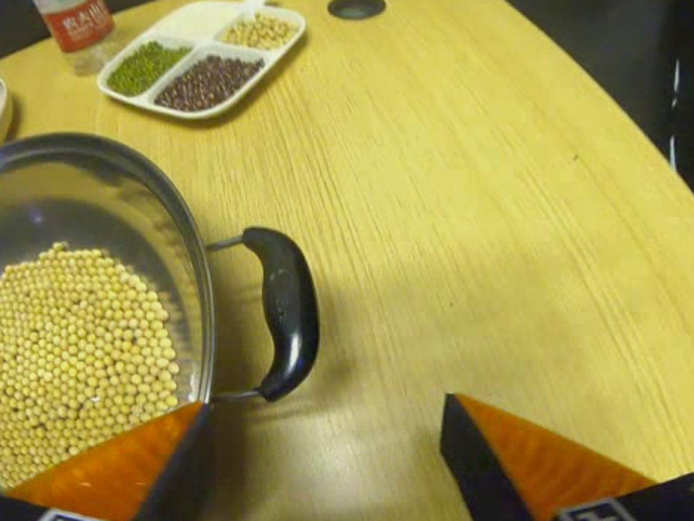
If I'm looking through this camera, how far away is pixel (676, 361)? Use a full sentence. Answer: The estimated depth of pixel (676, 361) from the camera is 201 mm.
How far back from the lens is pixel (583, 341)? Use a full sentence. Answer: From the lens, pixel (583, 341) is about 216 mm away.
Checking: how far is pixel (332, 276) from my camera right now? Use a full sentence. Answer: The scene depth at pixel (332, 276) is 253 mm.
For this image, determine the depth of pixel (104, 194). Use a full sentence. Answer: Looking through the camera, pixel (104, 194) is about 247 mm away.
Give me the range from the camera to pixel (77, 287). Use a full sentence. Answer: Pixel (77, 287) has a depth from the camera of 252 mm.
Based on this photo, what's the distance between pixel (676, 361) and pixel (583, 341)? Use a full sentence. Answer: From pixel (676, 361) to pixel (583, 341) it is 59 mm.
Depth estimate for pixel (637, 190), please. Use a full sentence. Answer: Along the camera's viewing axis, pixel (637, 190) is 257 mm out.
